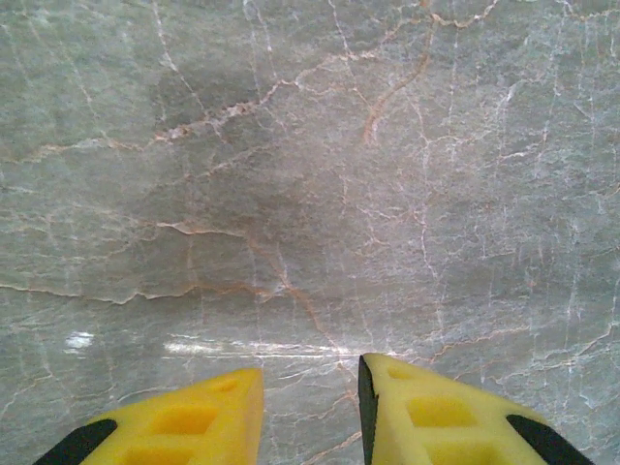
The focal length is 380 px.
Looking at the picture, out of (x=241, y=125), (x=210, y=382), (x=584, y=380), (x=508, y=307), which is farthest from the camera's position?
(x=584, y=380)

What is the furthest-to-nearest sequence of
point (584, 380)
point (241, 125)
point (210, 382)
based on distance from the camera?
1. point (584, 380)
2. point (241, 125)
3. point (210, 382)

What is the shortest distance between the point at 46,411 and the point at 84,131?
0.274ft

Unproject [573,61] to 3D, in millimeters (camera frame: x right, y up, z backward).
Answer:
(84, 54, -118)

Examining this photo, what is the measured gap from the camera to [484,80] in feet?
0.37

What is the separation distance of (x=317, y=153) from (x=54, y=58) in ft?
0.22

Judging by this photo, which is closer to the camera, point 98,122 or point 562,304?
point 98,122

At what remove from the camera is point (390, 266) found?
0.408 feet

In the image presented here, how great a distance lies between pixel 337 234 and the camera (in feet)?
0.38

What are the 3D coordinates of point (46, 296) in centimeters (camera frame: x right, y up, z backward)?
(-7.1, -1.7, -10.3)

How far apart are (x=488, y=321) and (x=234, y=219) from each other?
100 mm

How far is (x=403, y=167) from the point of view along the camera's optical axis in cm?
11.6

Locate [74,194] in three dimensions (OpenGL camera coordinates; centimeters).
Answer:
(-6.0, 1.0, -9.7)

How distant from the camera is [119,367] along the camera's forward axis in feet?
0.37

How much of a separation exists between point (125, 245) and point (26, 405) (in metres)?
0.06

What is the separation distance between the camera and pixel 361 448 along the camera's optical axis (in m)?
0.14

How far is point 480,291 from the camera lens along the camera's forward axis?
13.6 cm

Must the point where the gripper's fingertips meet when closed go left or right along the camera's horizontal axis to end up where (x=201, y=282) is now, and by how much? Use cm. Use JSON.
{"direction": "left", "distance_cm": 3.1}

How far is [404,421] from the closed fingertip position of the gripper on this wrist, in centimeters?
3.5

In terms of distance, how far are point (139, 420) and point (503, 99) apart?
0.416 feet

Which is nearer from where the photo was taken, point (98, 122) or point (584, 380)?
point (98, 122)

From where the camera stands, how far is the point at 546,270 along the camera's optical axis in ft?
0.46

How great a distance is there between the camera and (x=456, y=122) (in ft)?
0.38

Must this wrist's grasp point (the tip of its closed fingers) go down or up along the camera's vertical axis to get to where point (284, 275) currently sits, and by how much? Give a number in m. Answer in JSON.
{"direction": "up", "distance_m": 0.022}

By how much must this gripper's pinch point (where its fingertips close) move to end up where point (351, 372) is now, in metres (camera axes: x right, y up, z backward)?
(0.015, -0.014, -0.039)

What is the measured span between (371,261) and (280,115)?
0.05 metres

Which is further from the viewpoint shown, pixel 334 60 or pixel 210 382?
pixel 334 60
